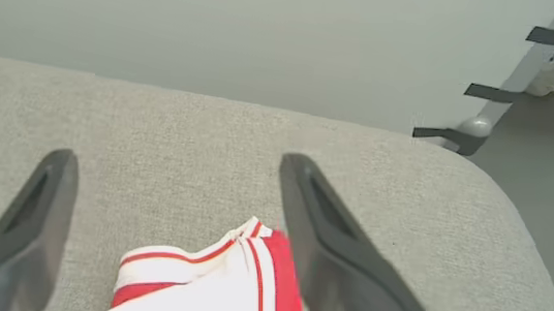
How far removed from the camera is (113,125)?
0.381 meters

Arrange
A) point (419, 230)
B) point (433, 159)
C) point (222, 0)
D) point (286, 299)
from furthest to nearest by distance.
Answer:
point (222, 0) → point (433, 159) → point (419, 230) → point (286, 299)

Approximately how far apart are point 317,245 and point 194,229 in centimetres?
25.8

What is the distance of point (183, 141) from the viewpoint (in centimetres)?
39.4

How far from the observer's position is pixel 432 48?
0.662m

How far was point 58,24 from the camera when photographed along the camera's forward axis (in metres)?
0.607

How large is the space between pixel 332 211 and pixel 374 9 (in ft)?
1.833

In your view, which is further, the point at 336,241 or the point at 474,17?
the point at 474,17

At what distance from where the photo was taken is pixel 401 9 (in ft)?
2.026

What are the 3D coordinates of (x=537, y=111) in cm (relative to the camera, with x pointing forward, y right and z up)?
(138.6, 61.9, 11.2)

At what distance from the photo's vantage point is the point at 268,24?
0.624 m

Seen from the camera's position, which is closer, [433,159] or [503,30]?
[433,159]

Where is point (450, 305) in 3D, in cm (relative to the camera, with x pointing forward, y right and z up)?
(37.5, 11.1, -9.8)

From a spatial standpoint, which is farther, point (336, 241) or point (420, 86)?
point (420, 86)

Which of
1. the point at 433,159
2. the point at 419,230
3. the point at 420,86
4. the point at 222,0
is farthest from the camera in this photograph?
the point at 420,86

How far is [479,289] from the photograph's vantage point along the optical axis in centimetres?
39.5

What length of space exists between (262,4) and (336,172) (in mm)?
269

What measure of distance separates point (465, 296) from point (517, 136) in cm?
100.6

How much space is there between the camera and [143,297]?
27.0cm

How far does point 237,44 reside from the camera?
2.118 feet

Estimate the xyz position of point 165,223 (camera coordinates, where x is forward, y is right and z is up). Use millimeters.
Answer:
(333, -73, -46)

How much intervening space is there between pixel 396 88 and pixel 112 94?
419 millimetres

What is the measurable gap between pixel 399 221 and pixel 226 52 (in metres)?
0.339
